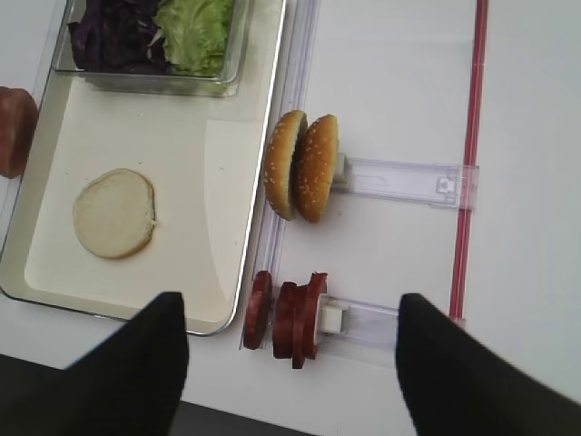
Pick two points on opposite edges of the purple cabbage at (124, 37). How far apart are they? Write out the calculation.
Physical span: about 8.8 cm
Edge pixels: (71, 37), (157, 37)
Apparent span = 157 - 71 = 86 px
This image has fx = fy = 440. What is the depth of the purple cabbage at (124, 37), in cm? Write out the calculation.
Distance = focal length * physical span / apparent span = 440 * 8.8 / 86 = 45.0 cm
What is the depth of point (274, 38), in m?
0.457
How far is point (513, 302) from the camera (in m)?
0.364
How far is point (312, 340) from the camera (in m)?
0.338
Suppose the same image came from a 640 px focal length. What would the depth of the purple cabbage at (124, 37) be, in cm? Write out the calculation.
Distance = focal length * physical span / apparent span = 640 * 8.8 / 86 = 65.5 cm
